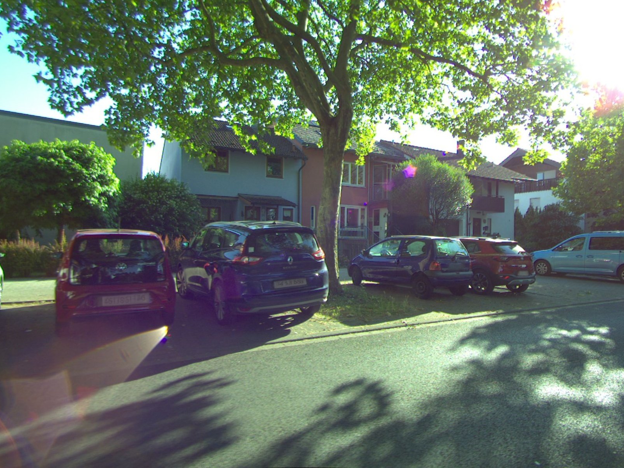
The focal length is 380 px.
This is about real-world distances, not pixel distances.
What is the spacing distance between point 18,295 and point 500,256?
36.9 feet

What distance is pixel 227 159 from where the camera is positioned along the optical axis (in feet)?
68.9

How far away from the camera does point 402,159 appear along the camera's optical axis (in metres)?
22.1

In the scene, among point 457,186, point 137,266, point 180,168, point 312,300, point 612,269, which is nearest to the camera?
point 137,266

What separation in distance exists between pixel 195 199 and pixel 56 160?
9.12m

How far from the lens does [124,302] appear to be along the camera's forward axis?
541 centimetres

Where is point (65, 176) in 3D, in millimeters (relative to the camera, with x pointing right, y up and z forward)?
(-8333, 1868, 12912)

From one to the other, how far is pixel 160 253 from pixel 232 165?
1586 cm

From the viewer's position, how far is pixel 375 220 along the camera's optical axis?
2584 cm

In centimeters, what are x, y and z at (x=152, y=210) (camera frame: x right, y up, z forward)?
(-683, 98, 1639)

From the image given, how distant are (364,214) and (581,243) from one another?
1252cm

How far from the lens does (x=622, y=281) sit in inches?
536

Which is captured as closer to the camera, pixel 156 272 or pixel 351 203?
pixel 156 272

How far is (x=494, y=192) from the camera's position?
2801 cm

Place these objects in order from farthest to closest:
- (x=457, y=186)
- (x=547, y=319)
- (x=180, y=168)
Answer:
(x=457, y=186) > (x=180, y=168) > (x=547, y=319)

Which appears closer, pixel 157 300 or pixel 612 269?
pixel 157 300

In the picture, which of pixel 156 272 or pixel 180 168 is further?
pixel 180 168

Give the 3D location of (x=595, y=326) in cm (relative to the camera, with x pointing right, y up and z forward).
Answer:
(497, -155, 678)

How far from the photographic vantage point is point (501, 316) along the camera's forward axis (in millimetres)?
7431

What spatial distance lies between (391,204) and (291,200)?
5.83 meters

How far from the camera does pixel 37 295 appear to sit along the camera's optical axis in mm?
8168

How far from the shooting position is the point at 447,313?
7.33m

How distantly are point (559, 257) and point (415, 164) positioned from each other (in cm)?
856
